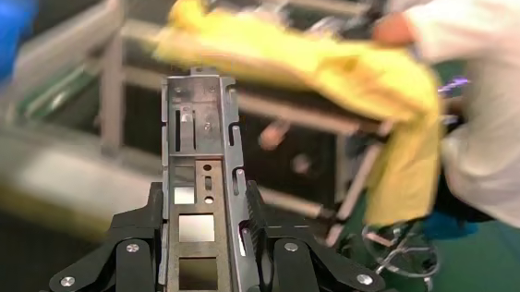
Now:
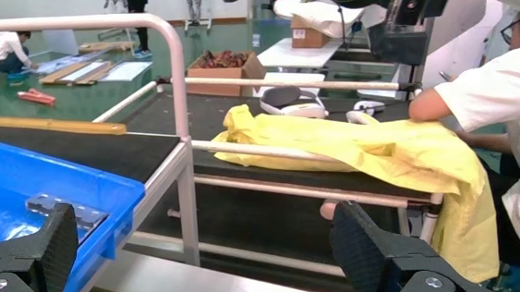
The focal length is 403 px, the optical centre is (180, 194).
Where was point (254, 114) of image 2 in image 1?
[205, 16]
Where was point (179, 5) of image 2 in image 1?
out of view
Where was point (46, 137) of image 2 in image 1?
out of view
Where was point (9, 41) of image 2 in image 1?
out of view
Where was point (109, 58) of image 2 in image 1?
out of view
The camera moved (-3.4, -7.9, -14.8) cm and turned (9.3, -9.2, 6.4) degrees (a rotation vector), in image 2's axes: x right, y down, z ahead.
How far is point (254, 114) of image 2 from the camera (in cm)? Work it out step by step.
In image 1: (205, 16)
Lens distortion: small
Without the rotation = (205, 16) rotated by (-9.3, 9.2, -6.4) degrees = (252, 82)
Disparity in y = 82 - 114 = -32 px
Pixels from centre = 82 - 194 = -112 px
Depth = (focal length * move down - pixels from centre * move ahead) / disparity = (403 * (-7.9) - (-112) * (-14.8)) / (-32) = (-3183.7 - 1657.6) / (-32) = -4841.3 / (-32) = 151.3 cm
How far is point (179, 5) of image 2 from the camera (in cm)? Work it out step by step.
In image 1: out of view, so can't triangulate
Depth by eye: about 687.5 cm
